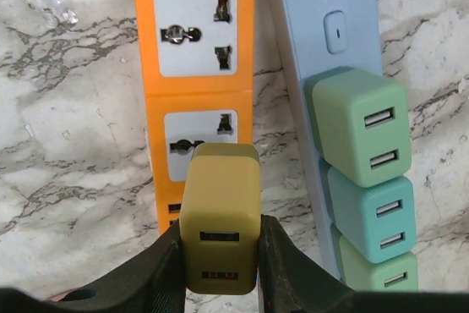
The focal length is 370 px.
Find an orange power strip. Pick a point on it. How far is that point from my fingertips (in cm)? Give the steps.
Where the fingertips would meet: at (224, 223), depth: about 14.9 cm
Orange power strip: at (195, 3), depth: about 14.8 cm
Forward = object depth - fingertip depth = 14.8 - 14.9 = -0.1 cm
Right of the fingertips: about -1.2 cm
Down from the fingertips: about -8.9 cm
Distance = sqrt(forward^2 + right^2 + down^2) = sqrt((-0.1)^2 + (-1.2)^2 + (-8.9)^2) = 9.0 cm
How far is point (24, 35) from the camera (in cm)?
16.6
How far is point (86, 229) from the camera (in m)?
0.211
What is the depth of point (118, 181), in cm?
20.4
